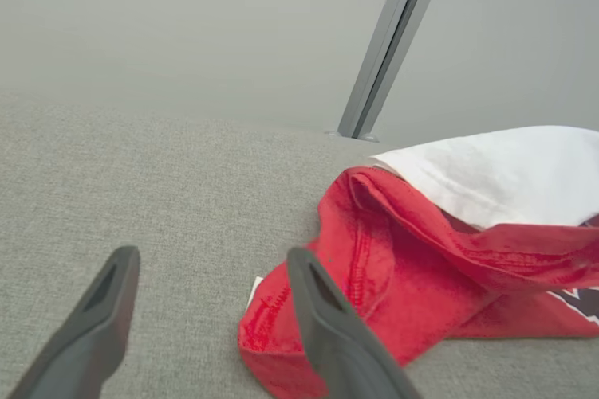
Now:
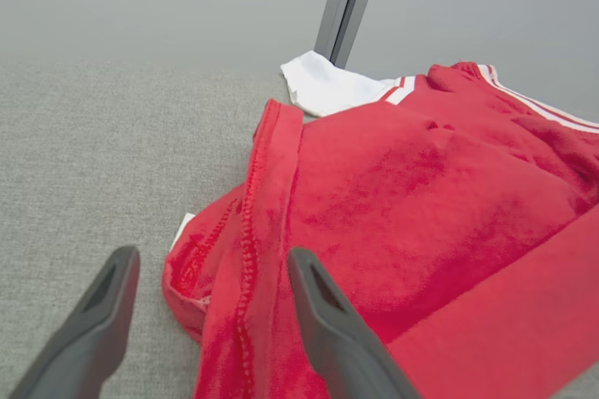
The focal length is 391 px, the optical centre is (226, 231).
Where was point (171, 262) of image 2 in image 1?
[246, 324]
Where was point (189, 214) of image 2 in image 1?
[258, 277]
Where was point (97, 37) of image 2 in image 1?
[144, 79]
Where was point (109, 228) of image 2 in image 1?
[190, 286]
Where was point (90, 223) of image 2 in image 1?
[173, 279]
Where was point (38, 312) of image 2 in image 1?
[136, 362]
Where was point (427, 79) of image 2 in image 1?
hidden
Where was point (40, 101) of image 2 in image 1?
[116, 155]
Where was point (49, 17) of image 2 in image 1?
[101, 58]
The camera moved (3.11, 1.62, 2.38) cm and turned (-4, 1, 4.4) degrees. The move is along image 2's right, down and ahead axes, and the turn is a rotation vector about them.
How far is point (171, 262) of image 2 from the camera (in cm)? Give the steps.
Same point in image 1: (246, 324)
Lens distortion: small
With the camera's turn undone = (246, 324) rotated by (4, -1, -4.4) degrees = (245, 294)
Parallax in x = 245 - 171 = 74 px
Pixels from centre = 245 - 226 = 19 px
Depth = (focal length · move right - pixels from centre · move ahead) / parallax = (391 · 3.11 - 19 · 2.38) / 74 = (1216.01 - 45.22) / 74 = 1170.79 / 74 = 15.8 cm
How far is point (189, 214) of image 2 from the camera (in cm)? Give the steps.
Same point in image 1: (258, 277)
Lens distortion: small
With the camera's turn undone = (258, 277) rotated by (4, -1, -4.4) degrees = (253, 247)
Parallax in x = 253 - 189 = 64 px
Pixels from centre = 253 - 226 = 27 px
Depth = (focal length · move right - pixels from centre · move ahead) / parallax = (391 · 3.11 - 27 · 2.38) / 64 = (1216.01 - 64.26) / 64 = 1151.75 / 64 = 18.0 cm
